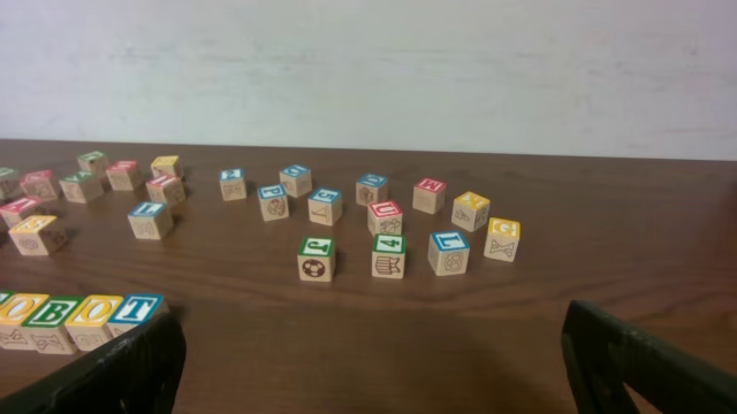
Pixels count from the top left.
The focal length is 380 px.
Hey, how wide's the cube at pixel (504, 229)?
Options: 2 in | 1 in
1 in
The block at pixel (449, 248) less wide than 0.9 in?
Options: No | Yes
No
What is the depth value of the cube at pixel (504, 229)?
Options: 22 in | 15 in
15 in
